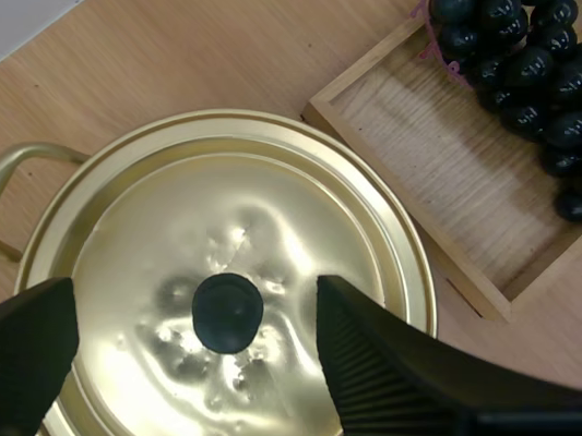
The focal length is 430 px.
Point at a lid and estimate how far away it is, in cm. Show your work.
Location: (206, 206)
Edge pixels: (19, 280), (430, 280)
Apparent size = 430 - 19 = 411 px
Real size ≈ 16.7 cm
Depth = focal length × real size / apparent size = 430 × 16.7 / 411 = 17.5 cm
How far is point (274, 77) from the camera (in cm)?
26.3
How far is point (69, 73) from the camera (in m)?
0.261
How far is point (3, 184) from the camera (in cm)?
16.5
